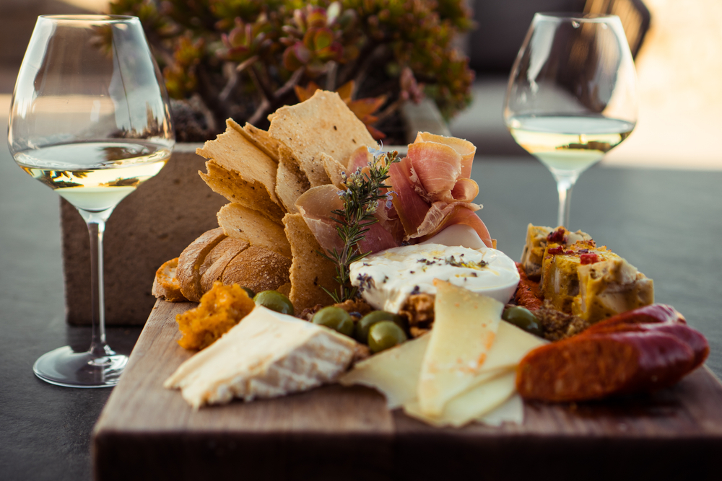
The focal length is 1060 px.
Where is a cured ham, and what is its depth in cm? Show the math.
Location: (409, 199)
Opposite edges: (306, 222), (472, 180)
Size in the image = √((472 - 306)² + (222 - 180)²) = 171 px
True size ≈ 10.4 cm
Depth = focal length × true size / size in the image = 1060 × 10.4 / 171 = 64.5 cm
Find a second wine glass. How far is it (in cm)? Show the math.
Location: (572, 95)
Opposite edges: (557, 223), (580, 14)
Size in the image = √((580 - 557)² + (223 - 14)²) = 210 px
True size ≈ 14.9 cm
Depth = focal length × true size / size in the image = 1060 × 14.9 / 210 = 75.2 cm
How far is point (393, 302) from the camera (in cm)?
58.1
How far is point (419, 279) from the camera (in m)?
0.581
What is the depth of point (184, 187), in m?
0.784
